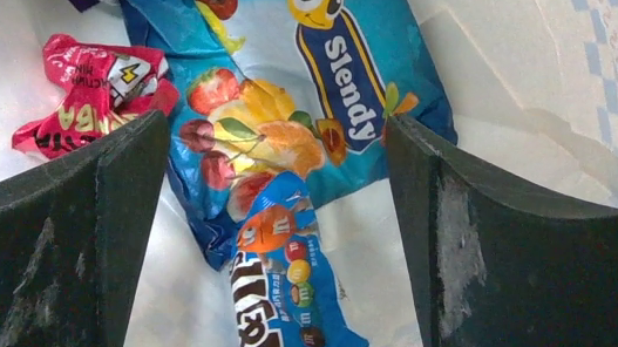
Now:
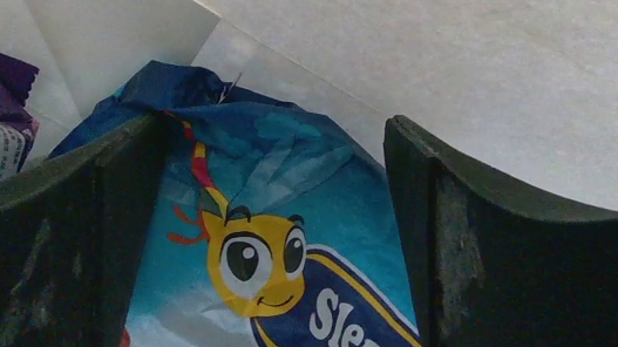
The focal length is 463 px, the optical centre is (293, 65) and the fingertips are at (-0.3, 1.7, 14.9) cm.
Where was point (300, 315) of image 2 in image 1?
[323, 36]
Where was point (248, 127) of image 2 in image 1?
out of view
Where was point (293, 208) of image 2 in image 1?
out of view
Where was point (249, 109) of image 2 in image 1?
out of view
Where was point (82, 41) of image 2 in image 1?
out of view
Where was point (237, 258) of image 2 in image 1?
out of view
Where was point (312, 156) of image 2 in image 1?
out of view
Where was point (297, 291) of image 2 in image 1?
[327, 24]
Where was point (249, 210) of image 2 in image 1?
out of view
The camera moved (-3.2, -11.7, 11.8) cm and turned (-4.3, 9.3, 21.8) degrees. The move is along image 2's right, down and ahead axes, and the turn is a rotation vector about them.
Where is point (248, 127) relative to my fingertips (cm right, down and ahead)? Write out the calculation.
In image 1: out of view, so can't triangulate
Depth by eye ≈ 14.2 cm
Right of the camera = (x - centre x) · depth / focal length = (248 - 293) · 14.2 / 463 = -1.4 cm
Down from the camera = (y - centre y) · depth / focal length = (127 - 65) · 14.2 / 463 = 1.9 cm
From the fingertips = (right, down, depth) - fingertips = (-1.4, 1.9, 14.2) - (-0.3, 1.7, 14.9) = (-1.1, 0.2, -0.7) cm
Is that point where the fingertips would close? yes
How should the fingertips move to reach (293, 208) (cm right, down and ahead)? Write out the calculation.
In image 1: out of view, so can't triangulate
Depth by eye ≈ 14.3 cm
Right of the camera = (x - centre x) · depth / focal length = (293 - 293) · 14.3 / 463 = 0.0 cm
Down from the camera = (y - centre y) · depth / focal length = (208 - 65) · 14.3 / 463 = 4.4 cm
From the fingertips = (right, down, depth) - fingertips = (0.0, 4.4, 14.3) - (-0.3, 1.7, 14.9) = (0.3, 2.7, -0.6) cm
Is that point where the fingertips would close? maybe
